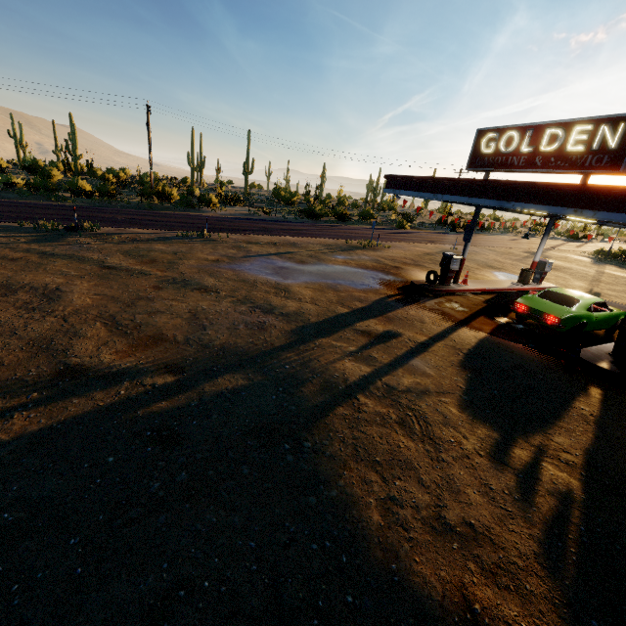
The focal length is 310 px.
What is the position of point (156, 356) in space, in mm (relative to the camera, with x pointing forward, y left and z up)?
(7020, 3521, -976)

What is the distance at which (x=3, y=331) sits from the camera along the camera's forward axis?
711 centimetres

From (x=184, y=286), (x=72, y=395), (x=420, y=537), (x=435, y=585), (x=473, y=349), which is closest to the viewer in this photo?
(x=435, y=585)

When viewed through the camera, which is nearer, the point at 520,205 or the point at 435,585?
the point at 435,585

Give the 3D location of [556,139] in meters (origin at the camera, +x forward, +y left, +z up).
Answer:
(10.33, -8.02, 5.73)

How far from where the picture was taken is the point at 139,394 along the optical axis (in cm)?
579

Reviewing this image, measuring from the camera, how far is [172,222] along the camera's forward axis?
2178 cm

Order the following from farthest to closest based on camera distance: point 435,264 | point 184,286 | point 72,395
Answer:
point 435,264 → point 184,286 → point 72,395

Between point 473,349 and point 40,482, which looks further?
point 473,349

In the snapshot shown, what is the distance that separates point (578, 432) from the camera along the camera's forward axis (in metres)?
6.28

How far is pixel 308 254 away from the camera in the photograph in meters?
18.3

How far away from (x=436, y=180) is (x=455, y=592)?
1233 centimetres

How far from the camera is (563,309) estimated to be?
10.9m

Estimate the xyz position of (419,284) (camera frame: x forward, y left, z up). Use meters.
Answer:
(15.02, -5.09, 1.38)

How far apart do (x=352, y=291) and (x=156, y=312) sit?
24.3ft

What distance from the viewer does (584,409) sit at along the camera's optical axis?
23.1 ft

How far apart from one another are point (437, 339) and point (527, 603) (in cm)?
680

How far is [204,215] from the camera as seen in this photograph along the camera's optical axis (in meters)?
27.2

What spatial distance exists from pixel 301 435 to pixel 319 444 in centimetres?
33

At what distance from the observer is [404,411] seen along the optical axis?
246 inches

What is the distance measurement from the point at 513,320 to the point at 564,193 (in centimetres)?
542

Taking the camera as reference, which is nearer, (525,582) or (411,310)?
(525,582)

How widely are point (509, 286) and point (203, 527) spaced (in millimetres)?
18822
